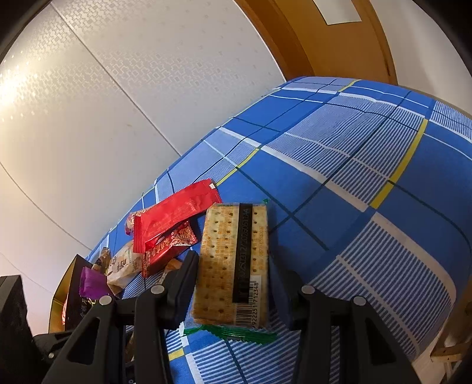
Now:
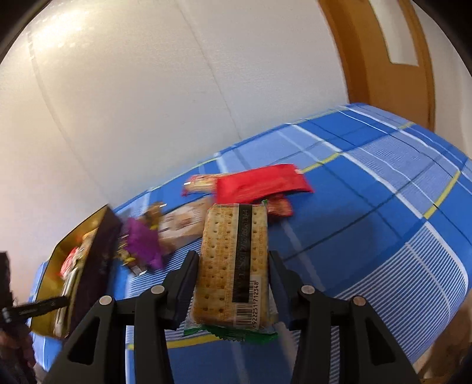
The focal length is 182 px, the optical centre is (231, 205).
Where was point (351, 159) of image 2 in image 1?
[270, 152]
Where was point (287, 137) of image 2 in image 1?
[211, 145]
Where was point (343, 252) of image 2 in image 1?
hidden
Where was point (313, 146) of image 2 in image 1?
[234, 148]
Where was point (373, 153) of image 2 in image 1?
[301, 134]
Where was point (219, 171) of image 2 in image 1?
[154, 201]
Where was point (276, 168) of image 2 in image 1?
[187, 190]
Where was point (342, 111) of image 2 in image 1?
[273, 94]
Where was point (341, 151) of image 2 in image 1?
[260, 145]
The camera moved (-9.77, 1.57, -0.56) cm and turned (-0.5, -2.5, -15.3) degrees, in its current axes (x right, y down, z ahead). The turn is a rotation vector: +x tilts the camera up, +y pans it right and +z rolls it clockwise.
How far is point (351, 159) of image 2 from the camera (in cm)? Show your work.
In image 1: (270, 152)
Lens distortion: too large to triangulate
Depth: about 21.1 cm
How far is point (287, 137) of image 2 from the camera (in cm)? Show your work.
In image 1: (211, 145)
Lens distortion: too large to triangulate
Depth: about 31.7 cm
